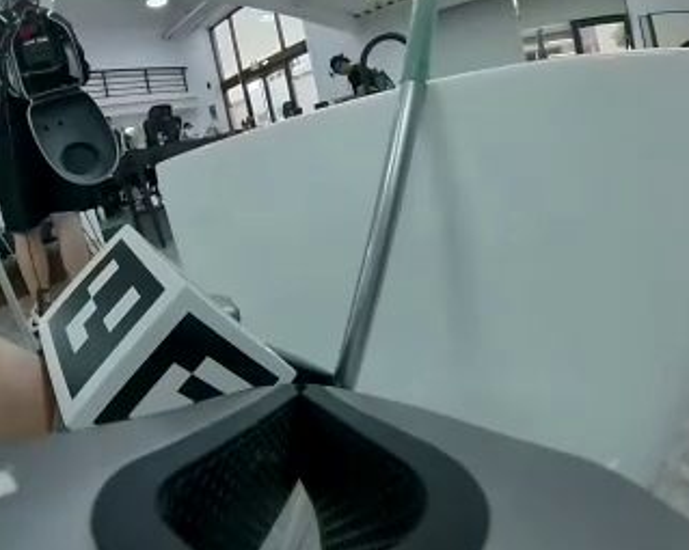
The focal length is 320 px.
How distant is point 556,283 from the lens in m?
0.229

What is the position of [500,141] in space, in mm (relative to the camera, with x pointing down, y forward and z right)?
(-93, 212, 113)

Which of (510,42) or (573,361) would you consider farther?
(510,42)

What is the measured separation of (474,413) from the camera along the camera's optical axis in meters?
0.316

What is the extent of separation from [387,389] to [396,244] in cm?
17.7

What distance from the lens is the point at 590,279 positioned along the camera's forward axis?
0.700 feet

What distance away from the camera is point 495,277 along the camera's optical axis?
0.254m

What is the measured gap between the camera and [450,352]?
1.000 feet

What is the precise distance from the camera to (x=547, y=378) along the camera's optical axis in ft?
0.852

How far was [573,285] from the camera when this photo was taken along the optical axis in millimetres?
222

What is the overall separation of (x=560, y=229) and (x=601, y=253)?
3.4cm

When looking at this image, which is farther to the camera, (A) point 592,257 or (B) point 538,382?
(B) point 538,382

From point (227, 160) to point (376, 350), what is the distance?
0.288 metres

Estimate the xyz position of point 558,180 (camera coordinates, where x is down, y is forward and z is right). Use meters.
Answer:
(-0.062, 0.202, 0.149)

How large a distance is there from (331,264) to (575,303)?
225 mm

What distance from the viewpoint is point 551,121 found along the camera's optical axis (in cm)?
18.8

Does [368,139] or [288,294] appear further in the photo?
[288,294]

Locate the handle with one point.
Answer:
(379, 212)
